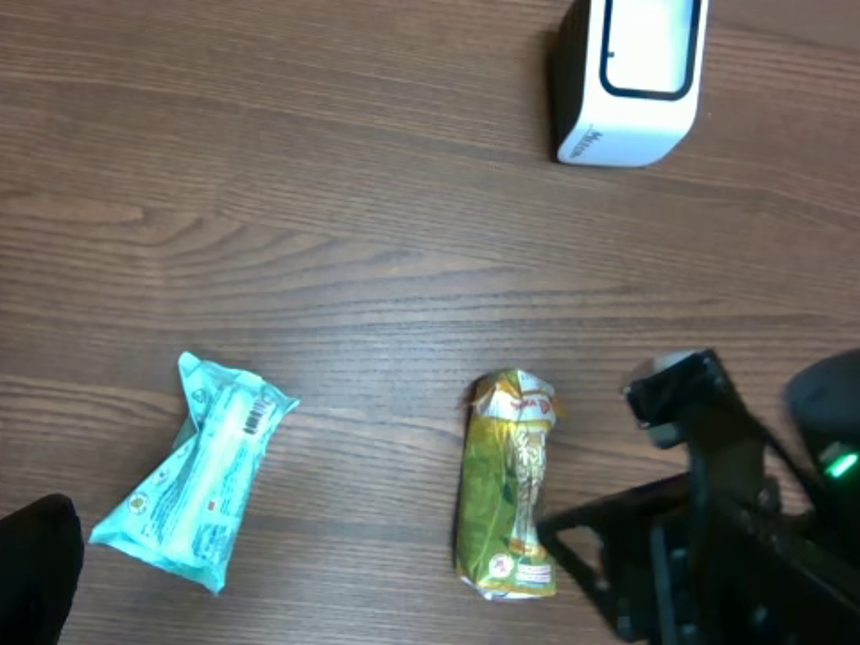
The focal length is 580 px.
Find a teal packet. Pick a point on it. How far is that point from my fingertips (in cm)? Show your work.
Where the fingertips would meet: pixel (371, 530), depth: about 9.5 cm
Teal packet: pixel (172, 525), depth: about 33.4 cm
Forward = object depth - fingertip depth = 33.4 - 9.5 = 23.9 cm
Right of the fingertips: about -11.7 cm
Down from the fingertips: about 8.2 cm
Distance = sqrt(forward^2 + right^2 + down^2) = sqrt(23.9^2 + (-11.7)^2 + 8.2^2) = 27.8 cm
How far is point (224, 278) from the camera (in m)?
0.399
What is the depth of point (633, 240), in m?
0.459
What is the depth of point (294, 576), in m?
0.373
